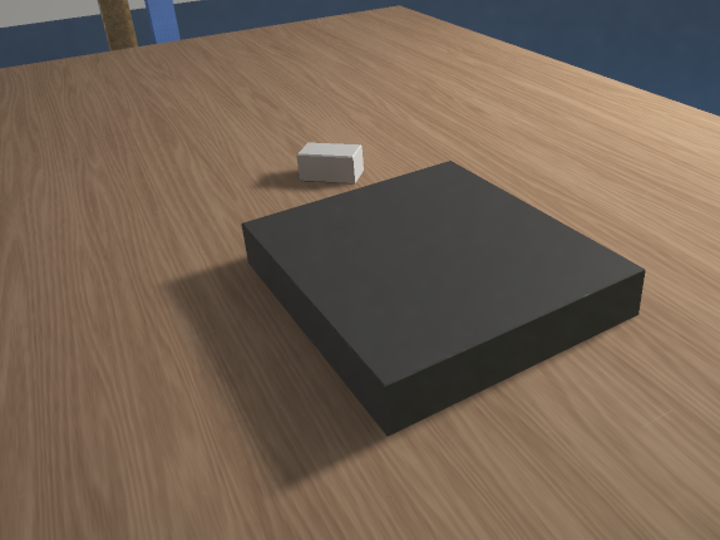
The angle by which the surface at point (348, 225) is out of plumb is 90°.
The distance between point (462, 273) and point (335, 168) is 24.7 cm.
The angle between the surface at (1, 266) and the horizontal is 0°.
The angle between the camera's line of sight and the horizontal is 33°.
